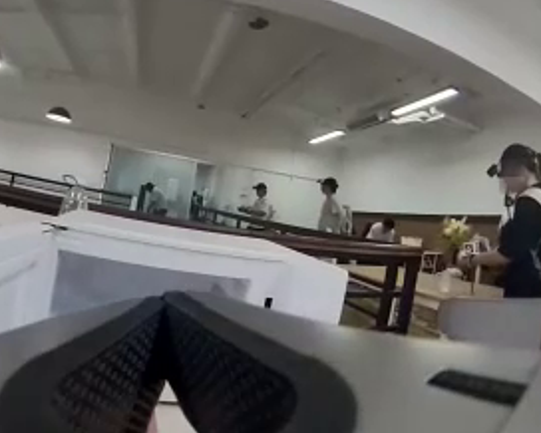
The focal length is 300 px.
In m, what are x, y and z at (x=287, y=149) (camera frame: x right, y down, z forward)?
(0.280, -0.995, 4.649)

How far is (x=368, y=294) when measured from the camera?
1.755m

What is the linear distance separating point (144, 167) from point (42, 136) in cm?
159.2

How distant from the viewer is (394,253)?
1.553m

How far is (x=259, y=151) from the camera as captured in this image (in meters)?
4.461

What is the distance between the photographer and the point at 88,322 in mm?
78

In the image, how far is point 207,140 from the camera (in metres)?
4.150

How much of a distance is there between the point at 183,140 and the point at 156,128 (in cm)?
43.7

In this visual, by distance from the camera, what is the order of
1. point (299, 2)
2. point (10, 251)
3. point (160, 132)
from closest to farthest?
point (10, 251), point (299, 2), point (160, 132)

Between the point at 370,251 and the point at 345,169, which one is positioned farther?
the point at 345,169

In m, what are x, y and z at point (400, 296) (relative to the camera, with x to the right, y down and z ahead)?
(0.715, 0.442, 1.728)

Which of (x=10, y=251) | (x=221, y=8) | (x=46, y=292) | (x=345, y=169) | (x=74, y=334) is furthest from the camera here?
(x=345, y=169)

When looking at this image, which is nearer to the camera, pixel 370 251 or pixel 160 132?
pixel 370 251

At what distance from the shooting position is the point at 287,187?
4.670 metres

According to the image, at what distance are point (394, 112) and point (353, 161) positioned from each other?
114.1 centimetres

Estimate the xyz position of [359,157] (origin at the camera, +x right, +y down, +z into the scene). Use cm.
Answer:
(149.4, -92.8, 519.7)

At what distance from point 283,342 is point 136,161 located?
4.294m

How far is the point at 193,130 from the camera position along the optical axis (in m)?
4.062

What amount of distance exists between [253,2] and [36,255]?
1.546m

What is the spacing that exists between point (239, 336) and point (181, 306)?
1.04 inches

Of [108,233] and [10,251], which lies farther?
[108,233]

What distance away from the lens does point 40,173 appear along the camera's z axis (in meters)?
3.342

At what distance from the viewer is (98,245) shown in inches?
13.96
